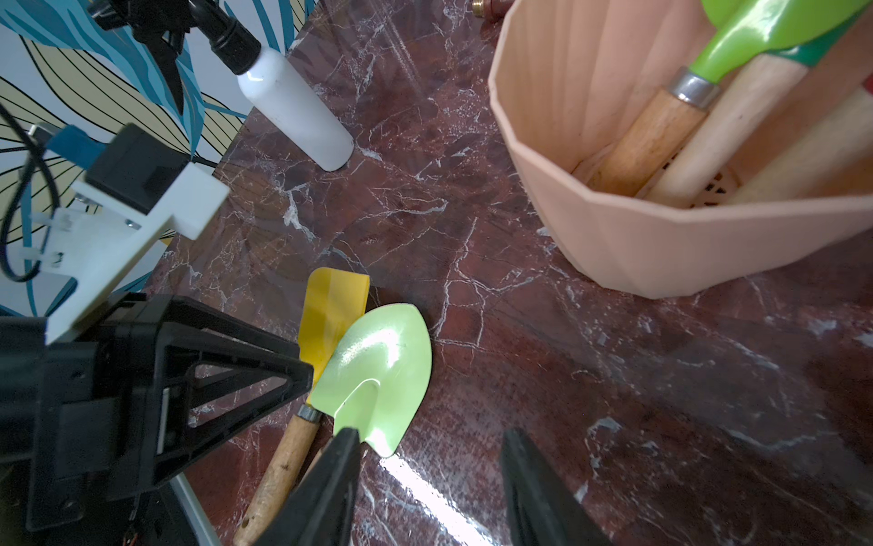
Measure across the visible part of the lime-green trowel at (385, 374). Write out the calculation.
Actual size ≈ 7.7 cm
Endpoints: (336, 347), (423, 395)
Apparent size = √((423 - 336)² + (395 - 347)²) = 99 px
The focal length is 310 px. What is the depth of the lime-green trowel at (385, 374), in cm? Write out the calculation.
Depth = focal length × actual size / apparent size = 310 × 7.7 / 99 = 24.1 cm
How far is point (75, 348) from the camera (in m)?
0.11
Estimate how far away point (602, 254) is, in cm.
12.5
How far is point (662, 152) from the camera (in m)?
0.14
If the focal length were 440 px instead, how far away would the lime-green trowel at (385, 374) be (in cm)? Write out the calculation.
Depth = focal length × actual size / apparent size = 440 × 7.7 / 99 = 34.2 cm
